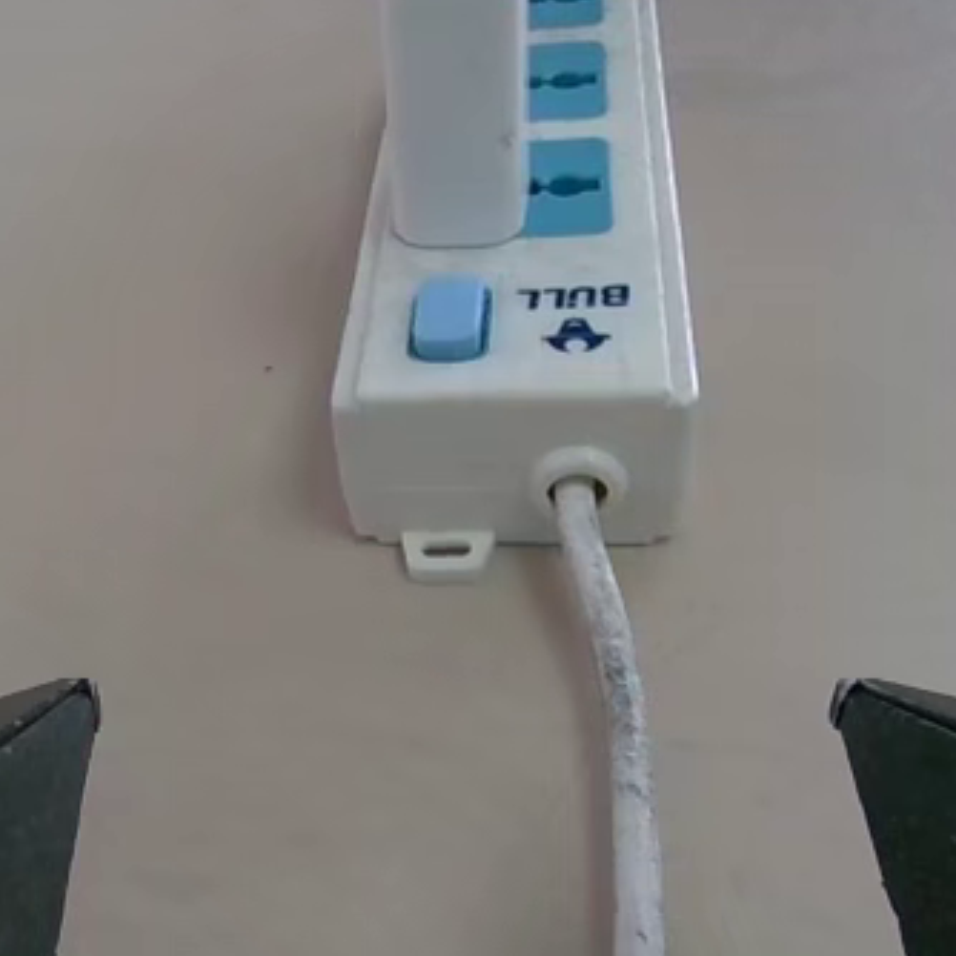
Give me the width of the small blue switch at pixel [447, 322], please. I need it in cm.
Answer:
about 1.3 cm
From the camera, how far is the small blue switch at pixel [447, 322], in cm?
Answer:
about 18.5 cm
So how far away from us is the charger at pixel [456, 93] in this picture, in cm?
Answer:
about 18.1 cm
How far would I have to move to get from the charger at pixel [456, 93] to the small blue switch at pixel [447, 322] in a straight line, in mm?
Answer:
about 37 mm
